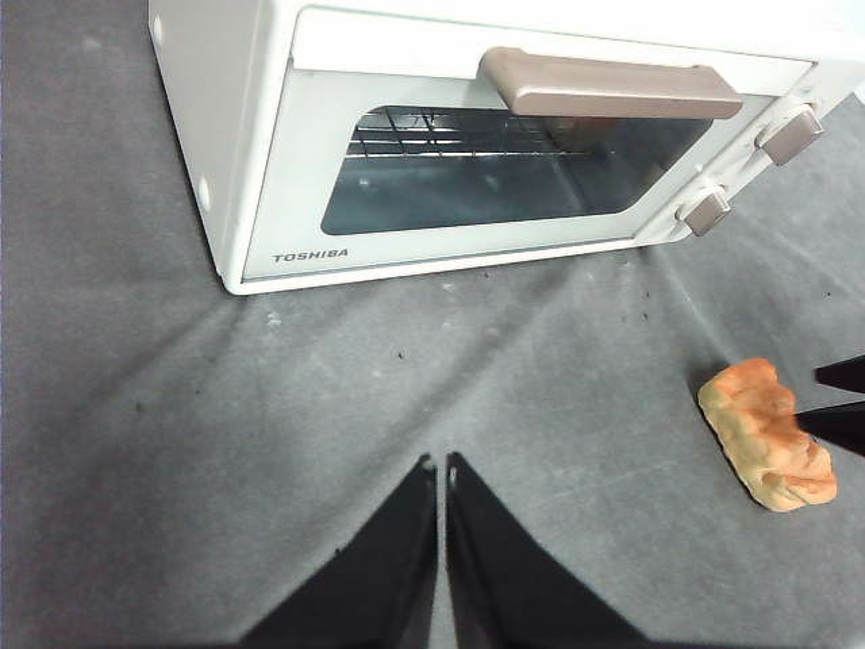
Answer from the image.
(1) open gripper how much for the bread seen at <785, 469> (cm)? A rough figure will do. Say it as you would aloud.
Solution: five centimetres
